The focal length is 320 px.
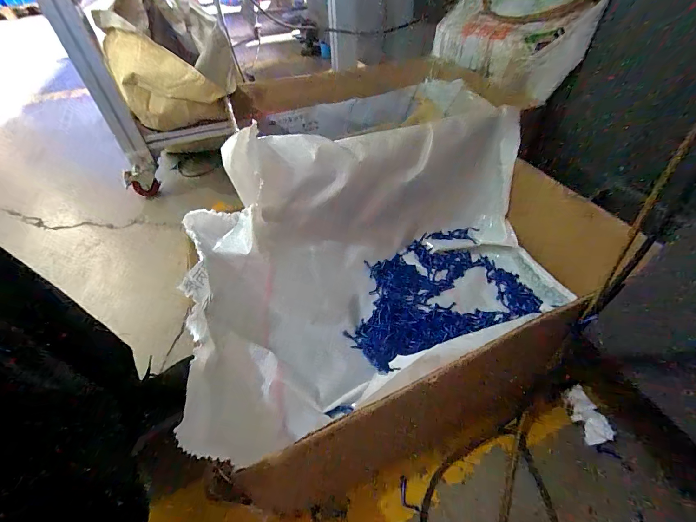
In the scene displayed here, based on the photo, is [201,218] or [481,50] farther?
[481,50]

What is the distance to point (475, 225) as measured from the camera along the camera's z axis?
736 millimetres

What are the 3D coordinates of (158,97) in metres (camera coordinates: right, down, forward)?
(-0.465, -0.402, 0.776)

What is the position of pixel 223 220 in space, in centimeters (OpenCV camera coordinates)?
(-21.4, -6.9, 54.2)

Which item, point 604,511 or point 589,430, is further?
point 589,430

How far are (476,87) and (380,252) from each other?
57.2 cm

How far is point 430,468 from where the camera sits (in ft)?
1.522

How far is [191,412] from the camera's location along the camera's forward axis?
36.7 cm

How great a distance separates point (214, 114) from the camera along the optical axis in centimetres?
85.0

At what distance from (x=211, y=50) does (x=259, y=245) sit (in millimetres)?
765

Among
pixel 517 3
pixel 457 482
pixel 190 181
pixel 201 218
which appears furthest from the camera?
pixel 190 181

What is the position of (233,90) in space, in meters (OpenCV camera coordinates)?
(-0.308, -0.458, 0.847)

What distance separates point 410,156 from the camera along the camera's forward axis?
0.607m

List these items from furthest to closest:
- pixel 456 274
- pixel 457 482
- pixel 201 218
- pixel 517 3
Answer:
1. pixel 517 3
2. pixel 456 274
3. pixel 201 218
4. pixel 457 482

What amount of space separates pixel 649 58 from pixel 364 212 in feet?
1.697

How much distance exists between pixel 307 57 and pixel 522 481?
8.093 feet

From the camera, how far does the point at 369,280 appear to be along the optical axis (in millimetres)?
677

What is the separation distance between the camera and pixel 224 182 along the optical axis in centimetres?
109.0

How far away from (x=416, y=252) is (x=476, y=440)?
0.386 meters

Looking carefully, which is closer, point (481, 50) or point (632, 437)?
point (632, 437)

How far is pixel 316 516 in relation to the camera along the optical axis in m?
0.429

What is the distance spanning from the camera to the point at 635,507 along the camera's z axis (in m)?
0.420

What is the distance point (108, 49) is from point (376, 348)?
89.0 centimetres
